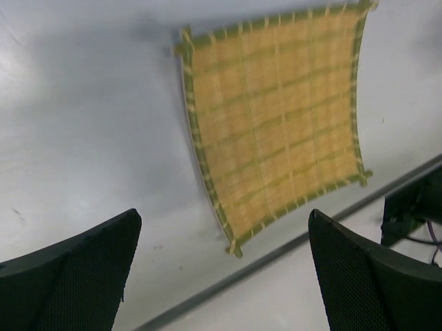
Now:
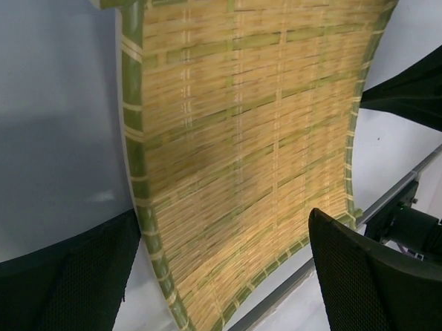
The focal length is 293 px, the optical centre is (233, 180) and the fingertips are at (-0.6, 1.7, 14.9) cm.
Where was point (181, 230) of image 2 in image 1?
[221, 166]
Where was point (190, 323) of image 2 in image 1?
[228, 224]
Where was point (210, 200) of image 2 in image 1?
[238, 149]
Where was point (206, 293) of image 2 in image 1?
[240, 210]
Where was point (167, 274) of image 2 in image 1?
[213, 189]
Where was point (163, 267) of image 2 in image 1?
[210, 184]
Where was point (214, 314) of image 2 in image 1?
[246, 225]
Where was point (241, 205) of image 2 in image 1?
[261, 155]
